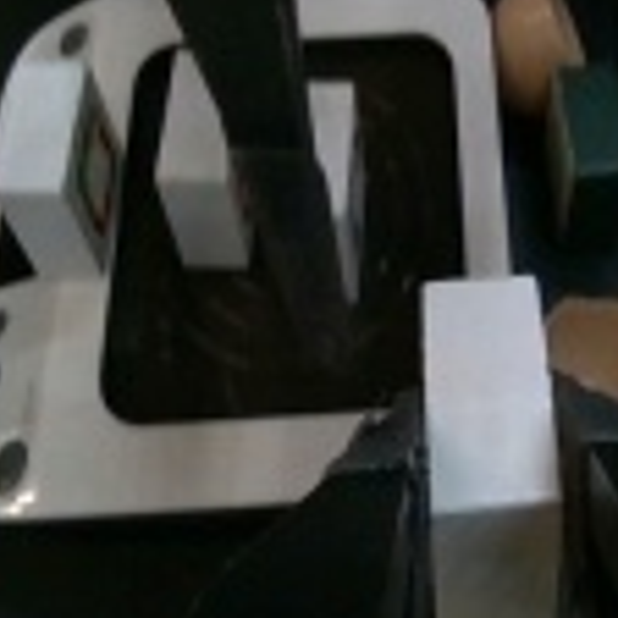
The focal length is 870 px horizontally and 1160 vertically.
greater camera distance (the white block at <488, 449>, the surface at <118, 311>) - The surface at <118, 311>
the surface at <57, 234> depth - 0.289m
distance from camera to the surface at <306, 582> - 0.089m
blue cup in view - No
